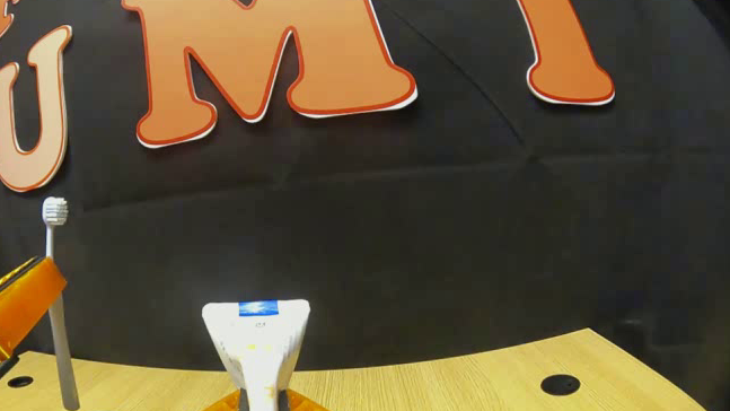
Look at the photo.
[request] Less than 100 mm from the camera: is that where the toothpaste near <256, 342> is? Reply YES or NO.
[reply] NO
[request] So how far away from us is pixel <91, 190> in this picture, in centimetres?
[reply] 40.5
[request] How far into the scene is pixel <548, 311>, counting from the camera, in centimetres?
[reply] 46.5
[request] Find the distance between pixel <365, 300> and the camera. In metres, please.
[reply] 0.446
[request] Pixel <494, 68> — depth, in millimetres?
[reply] 396
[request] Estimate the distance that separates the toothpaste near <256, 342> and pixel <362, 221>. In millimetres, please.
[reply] 295
